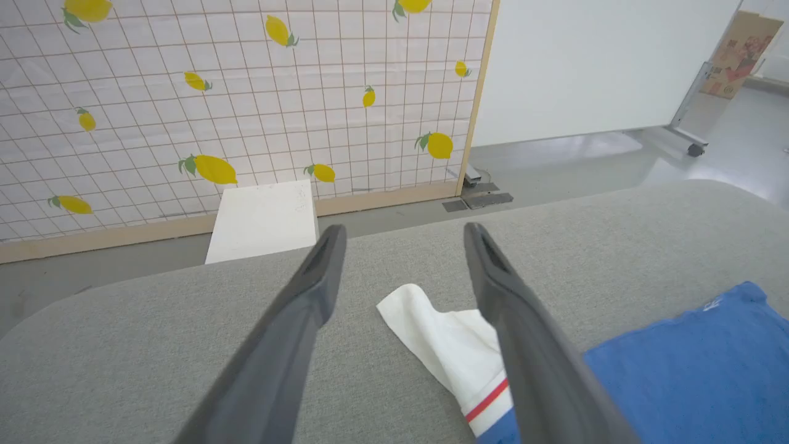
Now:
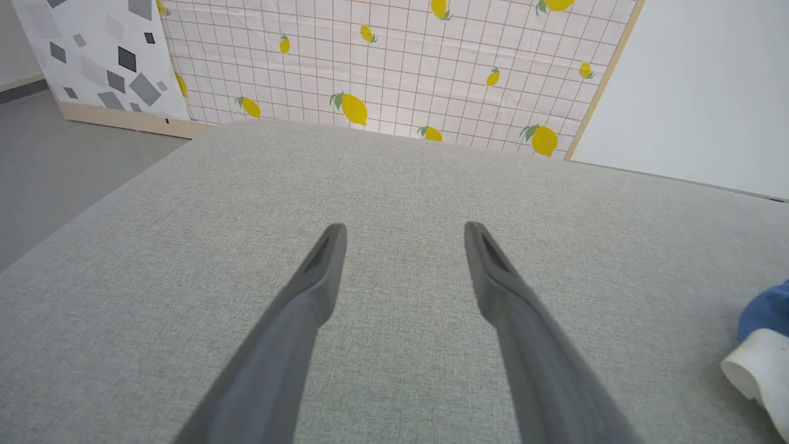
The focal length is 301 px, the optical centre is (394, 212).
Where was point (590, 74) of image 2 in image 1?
[467, 71]
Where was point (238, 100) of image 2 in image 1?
[52, 201]
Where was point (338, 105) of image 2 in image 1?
[192, 170]
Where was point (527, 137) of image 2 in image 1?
[423, 146]
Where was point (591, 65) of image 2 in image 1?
[465, 62]
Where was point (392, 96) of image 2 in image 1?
[259, 143]
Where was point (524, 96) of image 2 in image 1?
[407, 108]
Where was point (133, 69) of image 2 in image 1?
out of view
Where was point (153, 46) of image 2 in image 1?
out of view
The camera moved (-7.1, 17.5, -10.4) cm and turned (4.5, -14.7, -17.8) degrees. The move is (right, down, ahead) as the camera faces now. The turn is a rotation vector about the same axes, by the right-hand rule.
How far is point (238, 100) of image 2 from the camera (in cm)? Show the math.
In image 1: (52, 201)
Lens distortion: too large to triangulate
Estimated depth ~ 94.5 cm
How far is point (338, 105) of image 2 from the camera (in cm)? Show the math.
In image 1: (192, 170)
Lens distortion: small
With the camera's turn undone = (192, 170) rotated by (-4.5, 14.7, 17.8) degrees = (306, 156)
Shift in y = 156 - 105 = 51 px
Pixels from centre = 156 - 212 = -56 px
Depth = (focal length * move down - pixels from centre * move ahead) / shift = (301 * 17.5 - (-56) * (-10.4)) / 51 = (5267.5 - 582.4) / 51 = 4685.1 / 51 = 91.9 cm
